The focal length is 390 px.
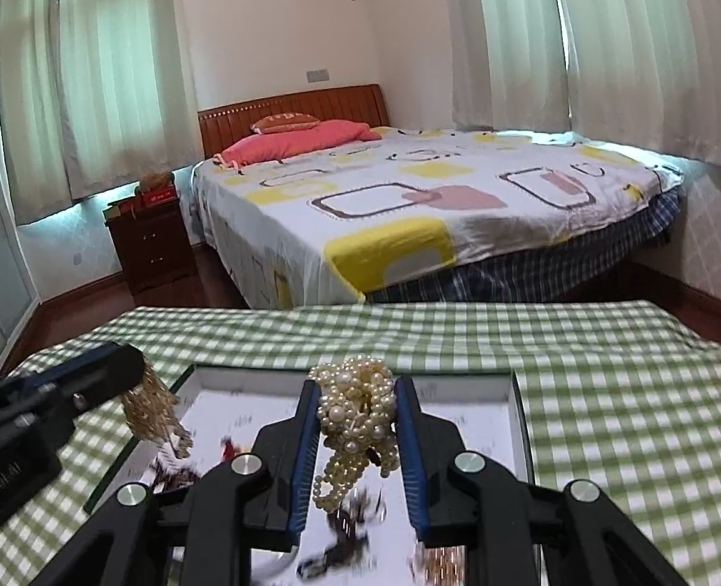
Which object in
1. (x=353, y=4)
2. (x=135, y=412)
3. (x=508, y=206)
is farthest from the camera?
(x=353, y=4)

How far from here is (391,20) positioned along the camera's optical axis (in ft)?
7.461

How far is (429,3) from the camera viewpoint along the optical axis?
189.3cm

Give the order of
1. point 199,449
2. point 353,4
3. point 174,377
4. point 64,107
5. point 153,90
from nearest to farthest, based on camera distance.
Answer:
point 199,449 → point 174,377 → point 64,107 → point 153,90 → point 353,4

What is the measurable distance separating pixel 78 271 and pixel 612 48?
10.533ft

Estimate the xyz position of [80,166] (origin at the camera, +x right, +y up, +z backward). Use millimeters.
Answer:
(-1700, 780, -1776)

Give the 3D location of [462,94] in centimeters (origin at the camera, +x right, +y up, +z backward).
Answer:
(58.5, 113.7, -192.6)

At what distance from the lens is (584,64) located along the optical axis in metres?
1.205

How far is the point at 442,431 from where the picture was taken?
0.088 m

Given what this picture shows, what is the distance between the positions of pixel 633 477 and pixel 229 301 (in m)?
1.800

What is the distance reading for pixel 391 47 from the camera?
2.397 m

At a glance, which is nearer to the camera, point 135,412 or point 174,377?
point 135,412

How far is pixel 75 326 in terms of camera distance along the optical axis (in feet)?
5.757

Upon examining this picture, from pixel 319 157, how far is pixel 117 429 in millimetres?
1610

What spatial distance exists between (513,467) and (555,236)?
2.109ft

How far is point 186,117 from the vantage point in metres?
2.039

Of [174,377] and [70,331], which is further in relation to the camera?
[70,331]

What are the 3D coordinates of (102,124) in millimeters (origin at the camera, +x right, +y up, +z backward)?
(-1594, 1057, -1811)

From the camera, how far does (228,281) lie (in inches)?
79.67

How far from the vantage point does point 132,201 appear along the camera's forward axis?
6.279 ft

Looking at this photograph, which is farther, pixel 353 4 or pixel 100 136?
pixel 353 4

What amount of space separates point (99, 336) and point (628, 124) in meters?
1.808

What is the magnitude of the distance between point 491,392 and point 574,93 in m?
1.657
